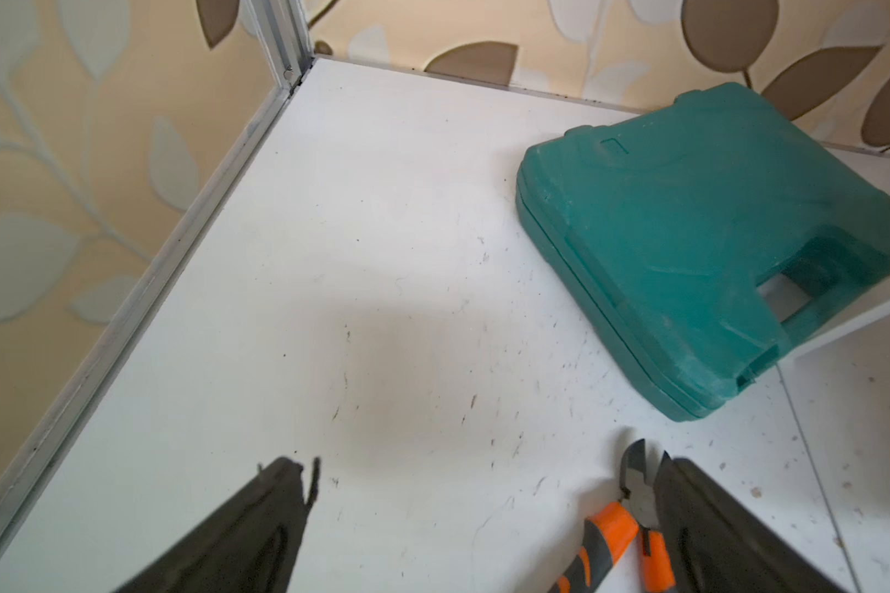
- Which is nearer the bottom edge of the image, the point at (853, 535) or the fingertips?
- the point at (853, 535)
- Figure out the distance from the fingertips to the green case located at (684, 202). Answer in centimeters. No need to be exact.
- 22 cm
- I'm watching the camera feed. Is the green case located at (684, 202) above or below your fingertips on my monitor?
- above
